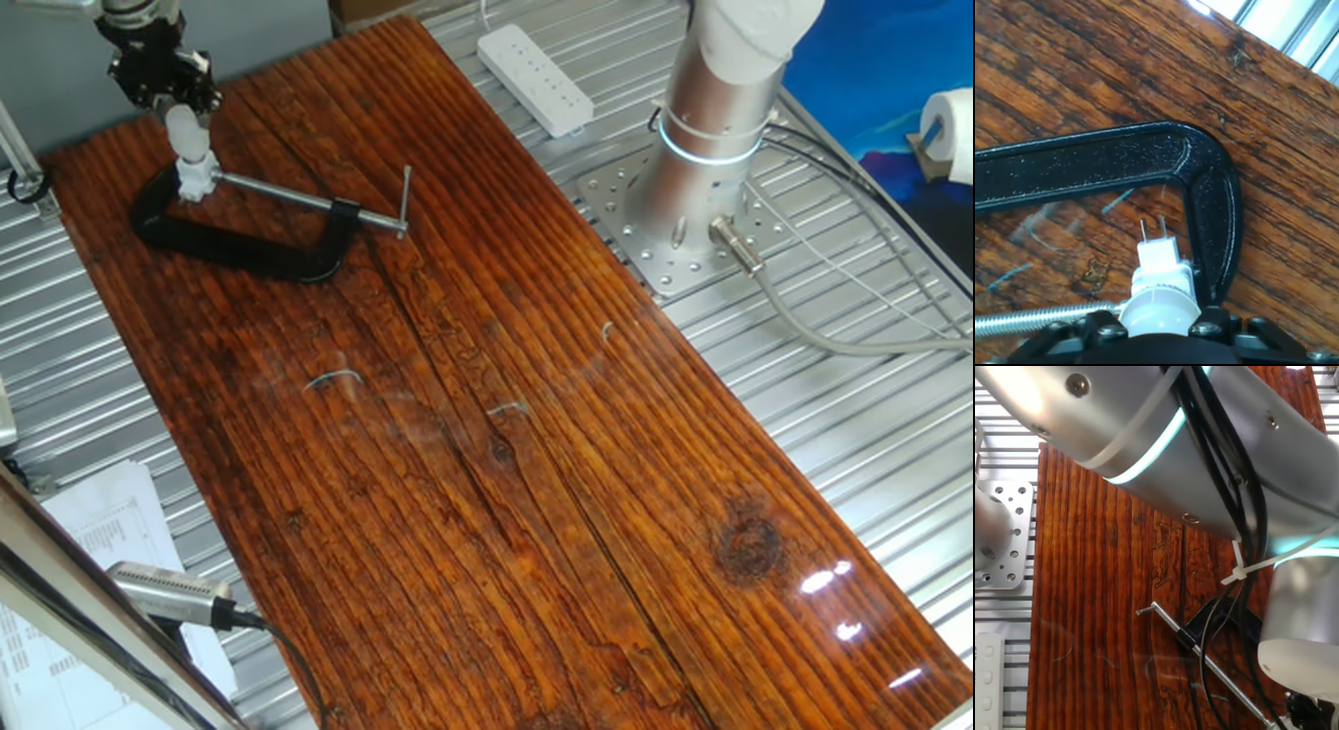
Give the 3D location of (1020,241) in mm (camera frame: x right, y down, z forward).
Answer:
(-101, 44, 370)

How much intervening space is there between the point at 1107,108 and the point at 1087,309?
0.143 metres

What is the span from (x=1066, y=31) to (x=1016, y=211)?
13.6 cm

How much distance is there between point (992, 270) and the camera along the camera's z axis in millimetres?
373

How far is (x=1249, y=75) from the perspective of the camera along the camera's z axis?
1.149ft

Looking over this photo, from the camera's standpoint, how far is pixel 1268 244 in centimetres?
35.8

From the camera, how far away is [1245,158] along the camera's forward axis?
0.354 meters

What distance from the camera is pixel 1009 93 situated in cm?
36.3

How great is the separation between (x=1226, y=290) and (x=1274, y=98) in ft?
0.459

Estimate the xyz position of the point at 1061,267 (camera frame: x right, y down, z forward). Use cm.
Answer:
(-7.1, 6.3, 37.0)

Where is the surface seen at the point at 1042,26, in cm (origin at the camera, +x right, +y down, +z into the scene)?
(-8.2, -11.1, 35.8)

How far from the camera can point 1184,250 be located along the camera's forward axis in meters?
0.360

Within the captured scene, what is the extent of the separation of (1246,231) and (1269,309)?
61 millimetres

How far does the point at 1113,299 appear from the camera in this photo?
1.211 feet

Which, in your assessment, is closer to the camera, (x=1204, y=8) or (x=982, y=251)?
(x=1204, y=8)

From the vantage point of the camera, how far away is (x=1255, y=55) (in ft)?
1.146

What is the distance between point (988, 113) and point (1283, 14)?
22.3 cm

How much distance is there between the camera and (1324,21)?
345 mm

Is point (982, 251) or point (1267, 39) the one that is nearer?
point (1267, 39)

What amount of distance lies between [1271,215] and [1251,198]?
0.019 m
